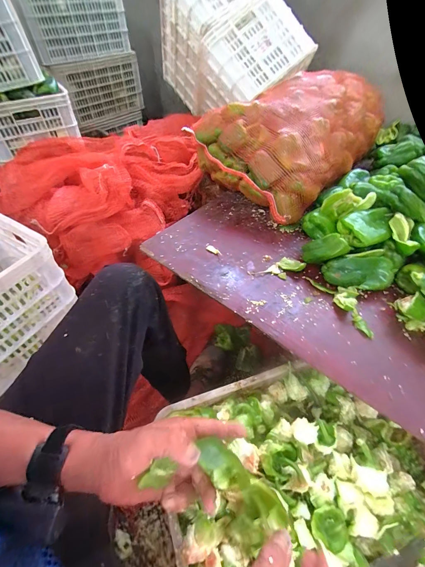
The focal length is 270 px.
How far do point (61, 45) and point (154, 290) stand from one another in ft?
4.741

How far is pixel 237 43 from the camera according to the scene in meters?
0.933

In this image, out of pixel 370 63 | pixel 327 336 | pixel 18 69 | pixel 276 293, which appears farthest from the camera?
pixel 370 63

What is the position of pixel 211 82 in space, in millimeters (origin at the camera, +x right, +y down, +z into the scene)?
(-4, -804, 1071)

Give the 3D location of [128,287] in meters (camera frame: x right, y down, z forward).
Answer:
(-0.152, 0.006, 0.483)

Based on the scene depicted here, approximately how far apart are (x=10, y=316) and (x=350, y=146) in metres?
1.066

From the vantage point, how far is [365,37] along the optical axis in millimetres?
1072

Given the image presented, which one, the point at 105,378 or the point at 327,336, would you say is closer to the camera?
the point at 105,378

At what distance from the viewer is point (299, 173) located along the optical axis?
721mm

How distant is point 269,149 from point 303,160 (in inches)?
3.89

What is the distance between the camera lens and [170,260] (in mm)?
712

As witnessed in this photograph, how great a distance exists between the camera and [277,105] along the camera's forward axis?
0.765 m

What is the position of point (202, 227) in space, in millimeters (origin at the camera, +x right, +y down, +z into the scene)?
(-31, -172, 822)

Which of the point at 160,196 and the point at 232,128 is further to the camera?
the point at 160,196

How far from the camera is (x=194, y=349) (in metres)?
0.952

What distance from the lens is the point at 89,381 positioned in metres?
0.430

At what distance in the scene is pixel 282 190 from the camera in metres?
0.751

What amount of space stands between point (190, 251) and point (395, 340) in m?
0.524

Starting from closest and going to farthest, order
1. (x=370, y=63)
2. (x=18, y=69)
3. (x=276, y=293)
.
(x=276, y=293)
(x=18, y=69)
(x=370, y=63)

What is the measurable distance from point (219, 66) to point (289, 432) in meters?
1.132

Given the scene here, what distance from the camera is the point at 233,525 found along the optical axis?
1.351 ft

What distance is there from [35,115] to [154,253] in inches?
33.19
